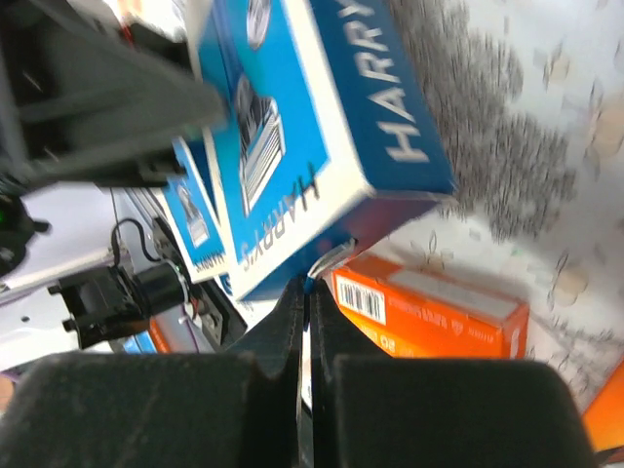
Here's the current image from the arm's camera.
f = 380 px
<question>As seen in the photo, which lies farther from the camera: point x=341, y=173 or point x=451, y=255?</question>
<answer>point x=451, y=255</answer>
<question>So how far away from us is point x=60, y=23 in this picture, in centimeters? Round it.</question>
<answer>~14 centimetres</answer>
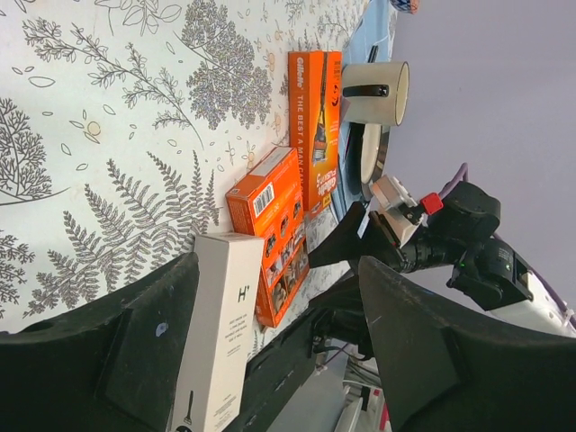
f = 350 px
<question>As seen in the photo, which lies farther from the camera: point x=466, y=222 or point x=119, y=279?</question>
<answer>point x=466, y=222</answer>
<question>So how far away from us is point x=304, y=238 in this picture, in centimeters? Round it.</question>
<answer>~43 centimetres</answer>
